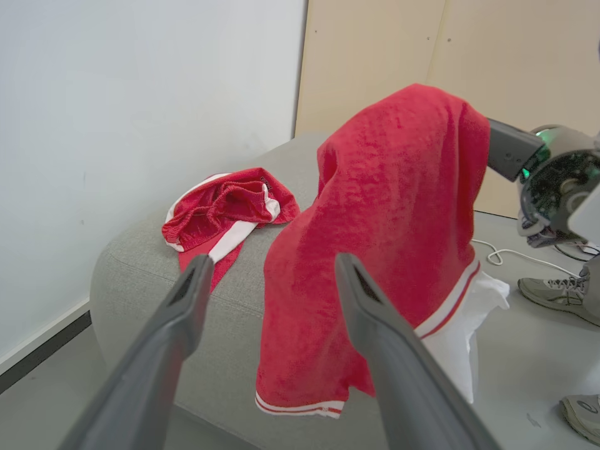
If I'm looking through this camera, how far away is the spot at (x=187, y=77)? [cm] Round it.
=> 81 cm
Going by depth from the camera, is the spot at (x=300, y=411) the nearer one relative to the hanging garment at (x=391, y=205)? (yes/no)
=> no
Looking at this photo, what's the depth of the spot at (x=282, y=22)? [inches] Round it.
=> 49 in
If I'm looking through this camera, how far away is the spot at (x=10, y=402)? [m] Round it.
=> 0.49 m
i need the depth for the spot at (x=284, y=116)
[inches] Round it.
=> 59 in
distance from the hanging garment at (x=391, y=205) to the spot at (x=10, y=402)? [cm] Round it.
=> 76 cm
